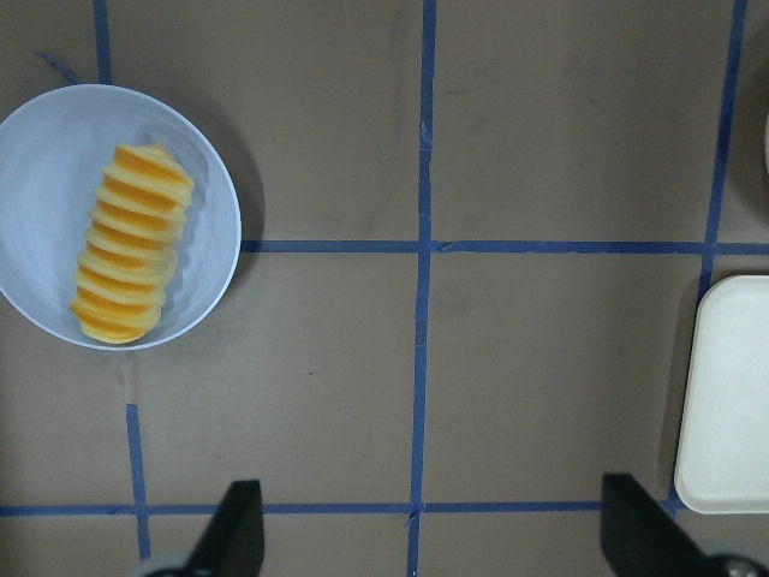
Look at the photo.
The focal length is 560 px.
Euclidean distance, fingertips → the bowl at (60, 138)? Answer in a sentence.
From the fingertips, the distance to the bowl at (60, 138) comes to 40.9 centimetres.
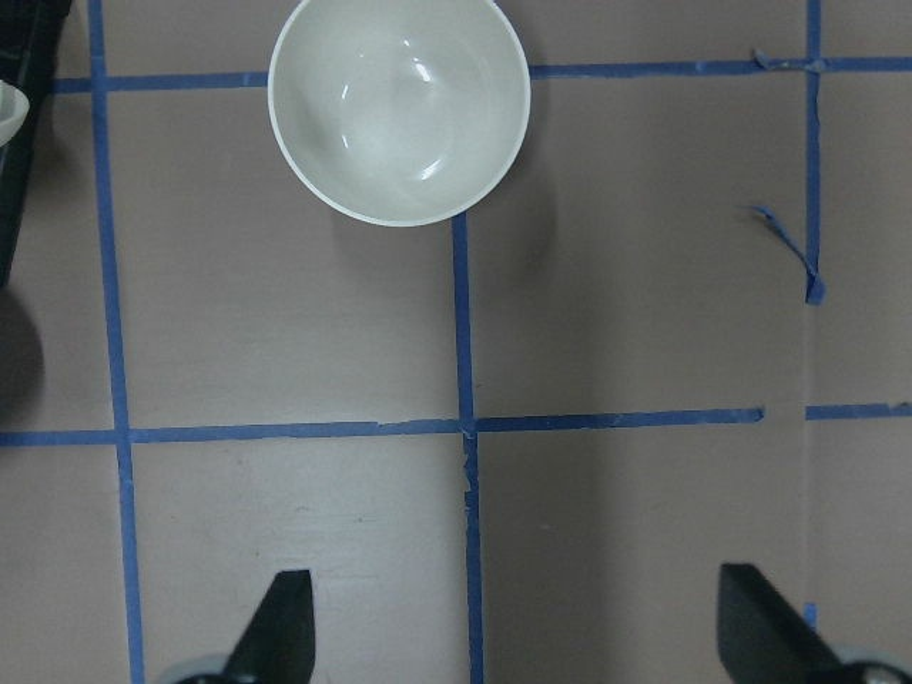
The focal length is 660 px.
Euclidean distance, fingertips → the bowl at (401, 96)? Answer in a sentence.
From the fingertips, the distance to the bowl at (401, 96) comes to 35.9 centimetres.
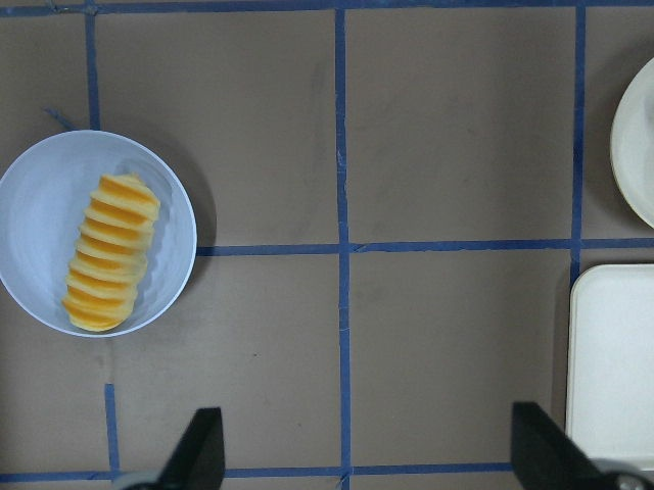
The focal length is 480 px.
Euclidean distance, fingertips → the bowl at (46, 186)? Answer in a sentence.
From the fingertips, the distance to the bowl at (46, 186) comes to 44.4 centimetres.
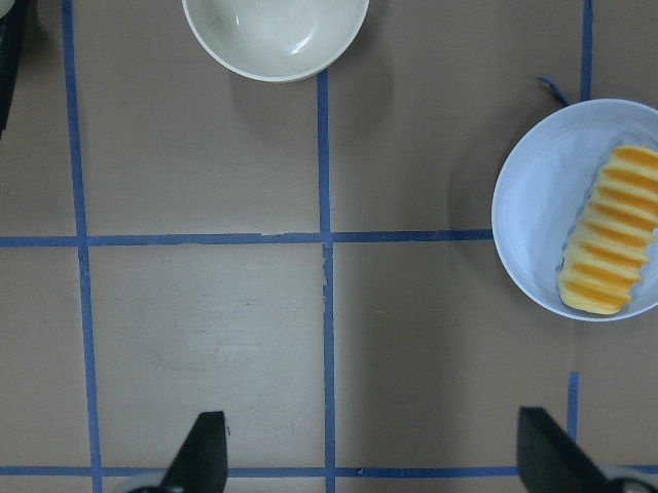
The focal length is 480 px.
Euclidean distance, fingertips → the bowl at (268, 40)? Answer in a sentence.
From the fingertips, the distance to the bowl at (268, 40) comes to 37.9 centimetres.
